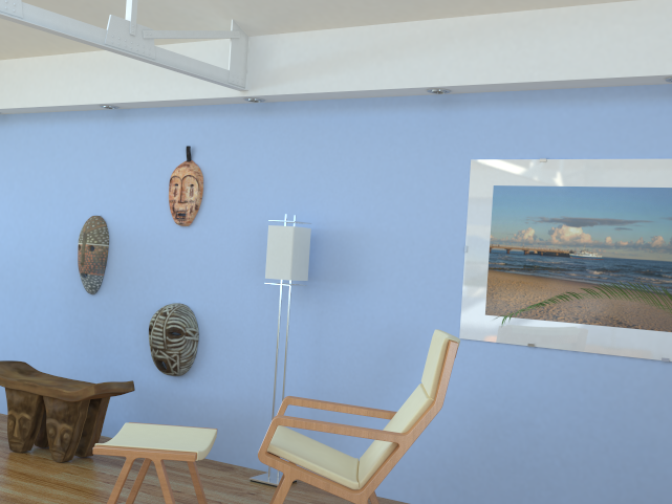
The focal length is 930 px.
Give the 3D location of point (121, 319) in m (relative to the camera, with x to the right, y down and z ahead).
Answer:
(-1.43, 0.45, 6.15)

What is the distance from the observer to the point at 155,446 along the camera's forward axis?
4085 mm

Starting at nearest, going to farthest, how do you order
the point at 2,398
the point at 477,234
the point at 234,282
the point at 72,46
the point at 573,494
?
the point at 573,494 < the point at 477,234 < the point at 234,282 < the point at 72,46 < the point at 2,398

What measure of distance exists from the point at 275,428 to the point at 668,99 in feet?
7.78

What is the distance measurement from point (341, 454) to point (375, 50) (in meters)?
2.12

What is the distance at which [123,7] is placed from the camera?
18.0 ft

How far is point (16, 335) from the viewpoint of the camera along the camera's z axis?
6685 millimetres

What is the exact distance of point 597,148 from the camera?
4550 mm

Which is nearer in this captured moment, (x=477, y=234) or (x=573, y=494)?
(x=573, y=494)

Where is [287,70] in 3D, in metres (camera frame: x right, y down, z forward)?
(-0.27, -1.03, 5.28)

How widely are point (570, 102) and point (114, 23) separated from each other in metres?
2.27

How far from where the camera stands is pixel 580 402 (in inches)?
179

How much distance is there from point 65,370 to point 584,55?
13.3 ft

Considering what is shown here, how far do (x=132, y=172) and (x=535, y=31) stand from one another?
2876mm

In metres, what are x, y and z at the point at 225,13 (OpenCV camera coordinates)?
(-0.62, -1.35, 5.25)

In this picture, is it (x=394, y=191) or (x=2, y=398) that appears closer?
(x=394, y=191)

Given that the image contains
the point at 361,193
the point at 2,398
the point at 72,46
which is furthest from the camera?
the point at 2,398

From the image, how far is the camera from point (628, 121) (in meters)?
4.48

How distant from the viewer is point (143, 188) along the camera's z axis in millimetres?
6093

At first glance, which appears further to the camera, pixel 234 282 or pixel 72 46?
pixel 72 46

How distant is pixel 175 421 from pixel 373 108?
234 centimetres

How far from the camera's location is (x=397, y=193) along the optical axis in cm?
511

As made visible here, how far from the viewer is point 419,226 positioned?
5029mm
